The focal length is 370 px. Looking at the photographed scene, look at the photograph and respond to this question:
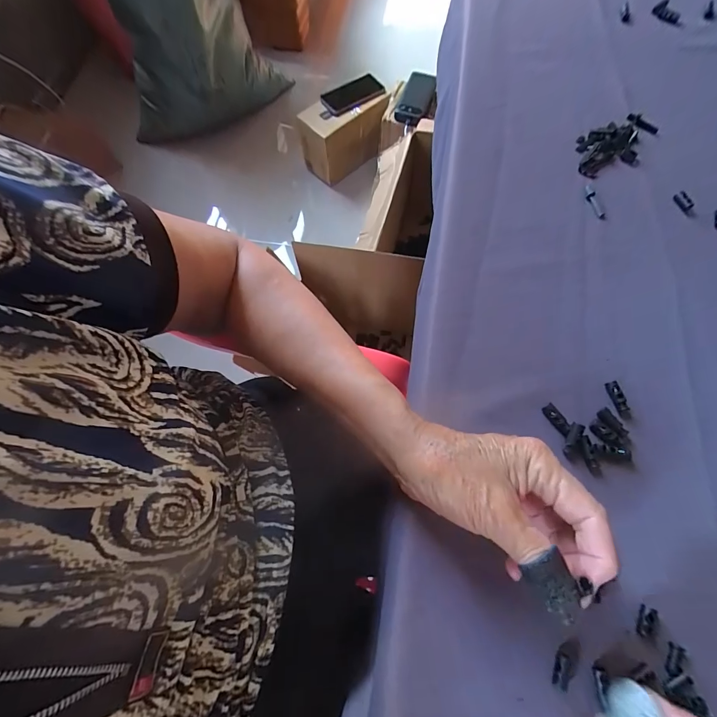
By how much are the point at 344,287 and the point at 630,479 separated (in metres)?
0.552

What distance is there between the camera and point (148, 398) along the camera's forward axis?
7.99 inches

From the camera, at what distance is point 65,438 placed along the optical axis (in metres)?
0.155

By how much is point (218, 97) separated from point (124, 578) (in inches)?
46.96

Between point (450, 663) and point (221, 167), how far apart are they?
141.1cm

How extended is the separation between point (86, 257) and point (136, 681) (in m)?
0.199

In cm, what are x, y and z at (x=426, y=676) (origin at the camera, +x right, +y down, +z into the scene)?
(4.5, 20.9, 24.3)

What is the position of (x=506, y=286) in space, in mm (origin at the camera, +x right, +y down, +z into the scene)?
(135, -65, 331)

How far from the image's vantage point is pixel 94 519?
0.156 metres

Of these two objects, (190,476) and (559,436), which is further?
(559,436)

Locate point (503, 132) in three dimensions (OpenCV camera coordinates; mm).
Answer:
(159, -247, 398)

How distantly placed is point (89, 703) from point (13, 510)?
89mm

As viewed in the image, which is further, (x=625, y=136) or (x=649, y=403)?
(x=625, y=136)

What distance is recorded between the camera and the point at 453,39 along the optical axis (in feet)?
1.858

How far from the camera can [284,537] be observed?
25.1 centimetres

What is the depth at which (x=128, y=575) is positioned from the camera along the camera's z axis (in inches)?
6.53

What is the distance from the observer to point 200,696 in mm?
201

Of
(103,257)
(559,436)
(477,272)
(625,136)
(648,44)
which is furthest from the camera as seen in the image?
(648,44)

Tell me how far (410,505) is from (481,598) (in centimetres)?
7.7

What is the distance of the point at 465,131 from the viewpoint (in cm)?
42.8

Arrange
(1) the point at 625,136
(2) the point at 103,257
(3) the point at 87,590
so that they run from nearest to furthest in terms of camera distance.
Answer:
(3) the point at 87,590 < (2) the point at 103,257 < (1) the point at 625,136

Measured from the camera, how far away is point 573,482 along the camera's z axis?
208 mm

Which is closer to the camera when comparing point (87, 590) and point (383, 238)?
point (87, 590)
